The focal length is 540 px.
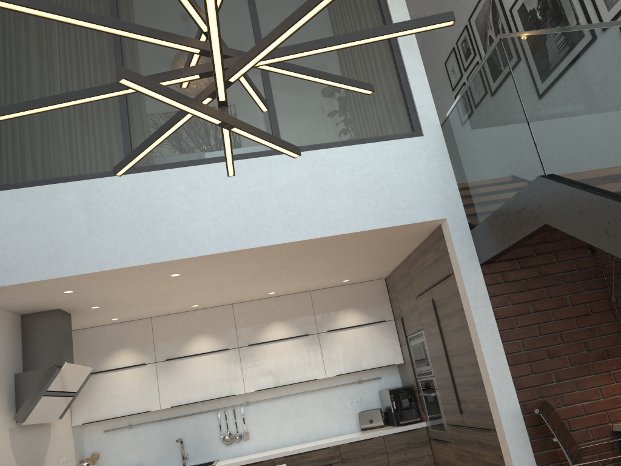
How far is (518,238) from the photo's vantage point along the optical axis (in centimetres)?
340

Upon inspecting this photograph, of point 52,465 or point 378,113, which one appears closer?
point 378,113

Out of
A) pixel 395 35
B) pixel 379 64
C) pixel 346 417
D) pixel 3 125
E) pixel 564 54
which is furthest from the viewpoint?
pixel 346 417

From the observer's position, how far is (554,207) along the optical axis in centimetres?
298

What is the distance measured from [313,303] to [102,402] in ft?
7.81

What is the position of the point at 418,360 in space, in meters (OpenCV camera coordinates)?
(1.29, 1.53, 6.44)

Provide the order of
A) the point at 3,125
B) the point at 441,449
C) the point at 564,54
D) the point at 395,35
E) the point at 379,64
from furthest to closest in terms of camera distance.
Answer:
the point at 441,449, the point at 379,64, the point at 3,125, the point at 564,54, the point at 395,35

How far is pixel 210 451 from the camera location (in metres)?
5.66

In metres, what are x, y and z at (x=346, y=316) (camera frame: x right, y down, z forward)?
(0.40, 0.91, 5.90)

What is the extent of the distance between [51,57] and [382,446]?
4.55 meters

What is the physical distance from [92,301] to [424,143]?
9.95ft

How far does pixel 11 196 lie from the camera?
3.83 metres

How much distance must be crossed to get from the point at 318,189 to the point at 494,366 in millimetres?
1794

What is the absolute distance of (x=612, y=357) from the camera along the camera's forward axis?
3895 mm

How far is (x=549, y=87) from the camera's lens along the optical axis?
2931 mm

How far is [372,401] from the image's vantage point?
5959mm

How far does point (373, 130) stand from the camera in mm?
4311

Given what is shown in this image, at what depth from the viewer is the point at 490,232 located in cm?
376

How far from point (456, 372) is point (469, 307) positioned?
73 centimetres

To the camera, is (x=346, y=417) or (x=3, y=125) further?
(x=346, y=417)

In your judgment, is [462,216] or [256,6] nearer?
[462,216]

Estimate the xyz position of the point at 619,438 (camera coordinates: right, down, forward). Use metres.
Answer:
(2.12, 1.41, 3.69)

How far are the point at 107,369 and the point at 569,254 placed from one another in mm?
4469
